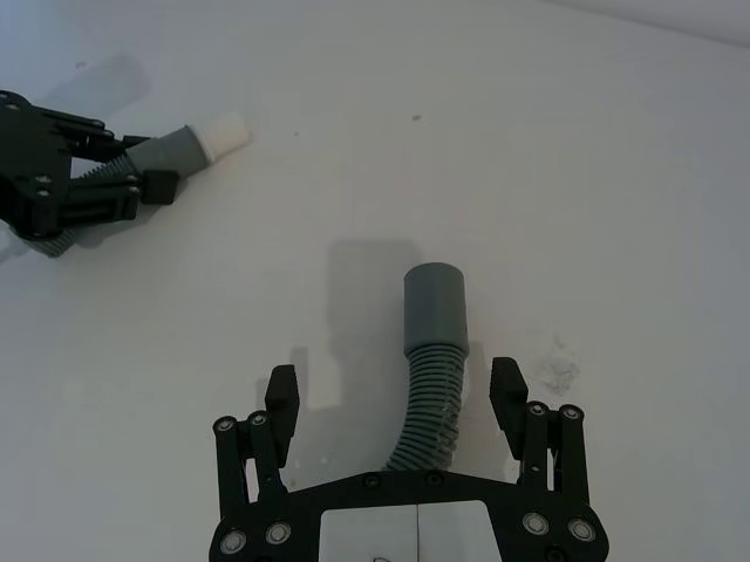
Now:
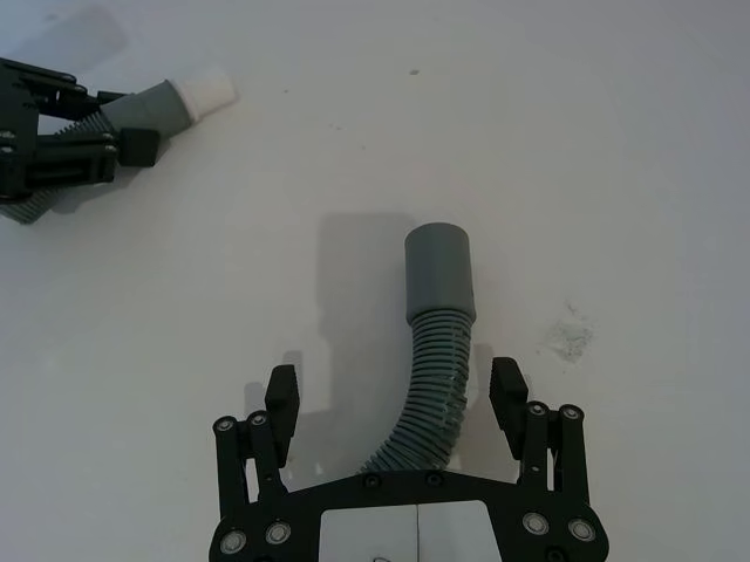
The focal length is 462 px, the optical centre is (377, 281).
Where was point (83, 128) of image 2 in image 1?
[109, 169]
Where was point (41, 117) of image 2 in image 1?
[73, 161]
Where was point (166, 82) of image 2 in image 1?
[186, 127]
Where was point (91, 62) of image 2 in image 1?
[117, 106]
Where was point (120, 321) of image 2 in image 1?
[137, 349]
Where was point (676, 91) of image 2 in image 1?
[660, 139]
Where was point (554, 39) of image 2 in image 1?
[546, 89]
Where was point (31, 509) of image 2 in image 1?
[50, 527]
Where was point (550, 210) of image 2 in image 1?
[541, 249]
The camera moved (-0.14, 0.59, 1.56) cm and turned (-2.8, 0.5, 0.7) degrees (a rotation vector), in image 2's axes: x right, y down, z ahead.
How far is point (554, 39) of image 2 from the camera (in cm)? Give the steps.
Same point in image 1: (546, 89)
Lens distortion: small
Without the rotation = (546, 89) rotated by (2.8, -0.5, -0.7) degrees = (543, 61)
Parallax in y = 61 − 39 = 22 px
Pixels from centre = 61 − 281 = -220 px
Depth = (focal length × move down − pixels from centre × move ahead) ÷ parallax = (462 × 0.59 − (-220) × 1.56) ÷ 22 = (272.58 − (-343.2)) ÷ 22 = 615.78 ÷ 22 = 28.0 cm
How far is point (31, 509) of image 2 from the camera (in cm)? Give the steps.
Same point in image 1: (50, 527)
Lens distortion: small
Without the rotation = (50, 527) rotated by (2.8, -0.5, -0.7) degrees = (55, 504)
Parallax in x = 55 − 31 = 24 px
Pixels from centre = 55 − 377 = -322 px
Depth = (focal length × move right − pixels from centre × move ahead) ÷ parallax = (462 × (-0.14) − (-322) × 1.56) ÷ 24 = (-64.68 − (-502.32)) ÷ 24 = 437.64 ÷ 24 = 18.2 cm
